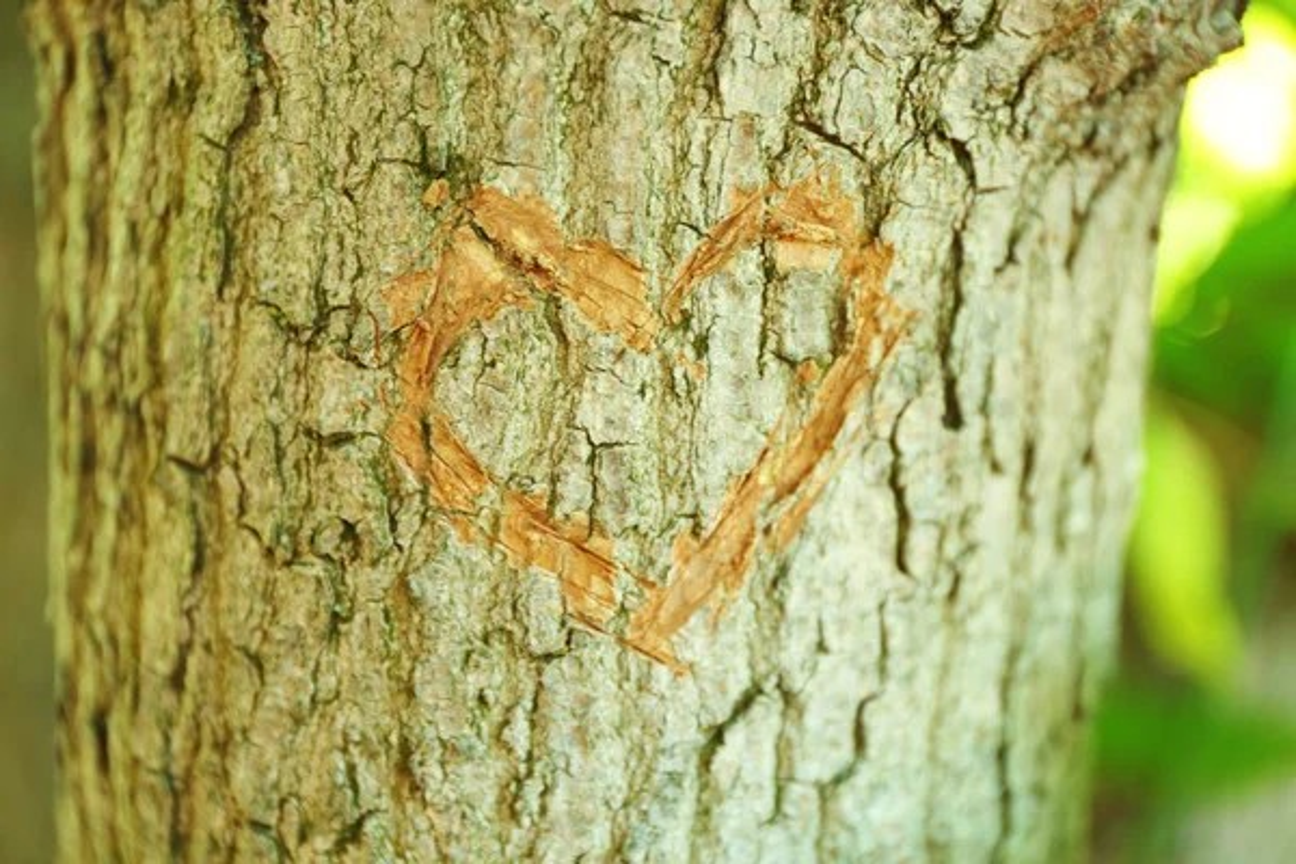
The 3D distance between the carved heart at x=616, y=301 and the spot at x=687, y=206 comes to 27 mm.
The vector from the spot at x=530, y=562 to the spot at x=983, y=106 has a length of 148 mm.
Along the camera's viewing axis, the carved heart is 404 mm out.
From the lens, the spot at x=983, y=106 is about 411 mm away.
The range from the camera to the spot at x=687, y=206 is 402 mm.
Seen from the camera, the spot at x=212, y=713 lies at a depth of 437 mm.
